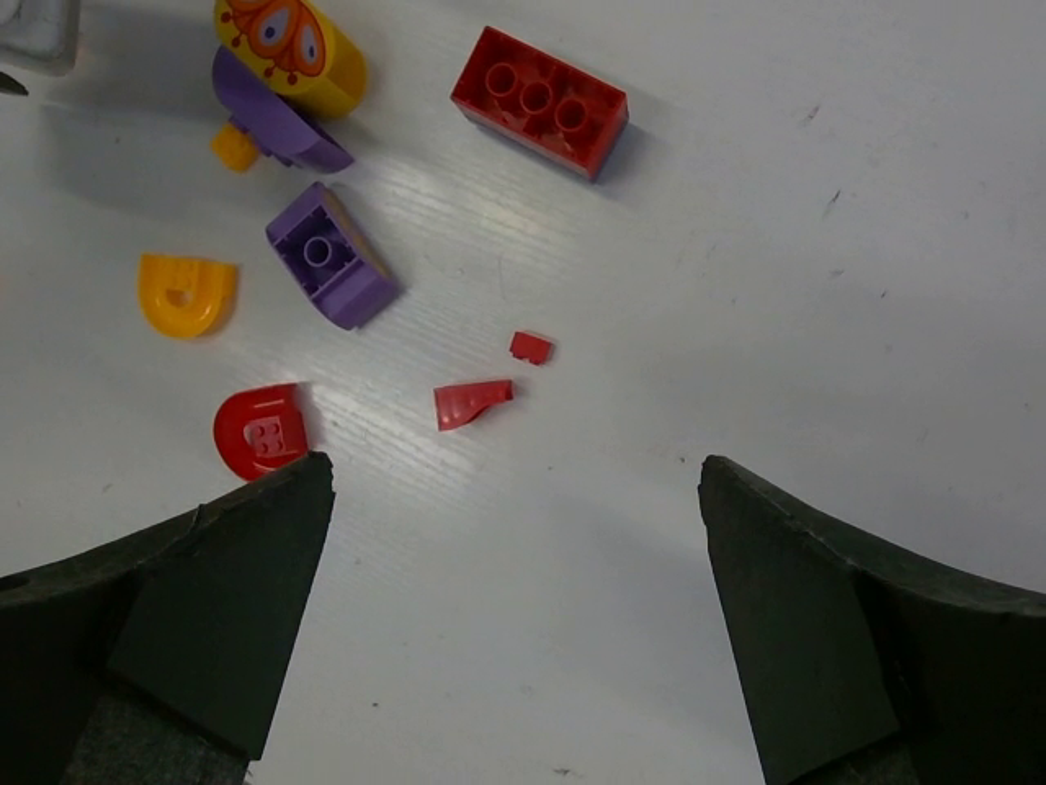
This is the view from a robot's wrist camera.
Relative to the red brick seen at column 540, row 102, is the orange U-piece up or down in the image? down
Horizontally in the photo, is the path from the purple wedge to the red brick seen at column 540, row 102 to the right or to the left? right
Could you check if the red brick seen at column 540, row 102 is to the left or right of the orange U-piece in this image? right
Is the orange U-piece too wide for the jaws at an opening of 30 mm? Yes.
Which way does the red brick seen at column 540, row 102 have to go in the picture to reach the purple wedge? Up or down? down
